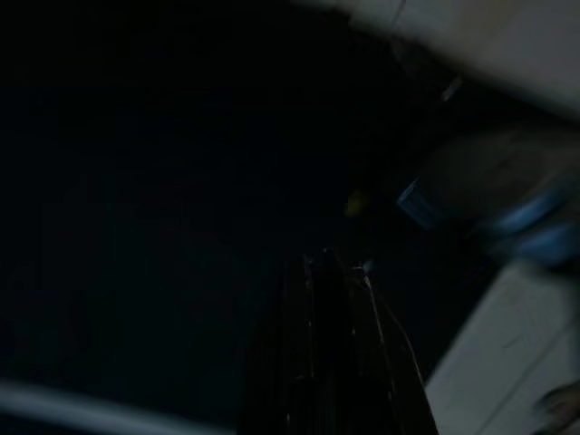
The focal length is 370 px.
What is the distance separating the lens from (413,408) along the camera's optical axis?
0.06m

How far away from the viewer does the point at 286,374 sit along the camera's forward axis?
66mm

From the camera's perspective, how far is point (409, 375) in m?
0.07

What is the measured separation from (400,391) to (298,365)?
0.061 ft

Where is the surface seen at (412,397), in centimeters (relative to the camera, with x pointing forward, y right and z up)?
(6.5, 2.1, -3.2)

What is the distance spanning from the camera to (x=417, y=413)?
0.204ft

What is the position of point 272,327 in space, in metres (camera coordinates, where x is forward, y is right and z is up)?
(0.075, -0.004, -0.023)

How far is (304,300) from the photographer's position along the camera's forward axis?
8.1 centimetres

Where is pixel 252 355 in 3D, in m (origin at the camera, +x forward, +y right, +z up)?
(0.072, -0.008, -0.027)

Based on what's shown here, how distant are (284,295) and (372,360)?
0.02 m

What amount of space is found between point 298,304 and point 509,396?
101.7 centimetres

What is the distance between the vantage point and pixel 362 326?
0.07 meters

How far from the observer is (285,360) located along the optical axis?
0.07 meters

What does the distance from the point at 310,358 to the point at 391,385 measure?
0.01m

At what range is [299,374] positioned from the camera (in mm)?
66

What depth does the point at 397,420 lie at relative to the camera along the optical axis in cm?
6.1
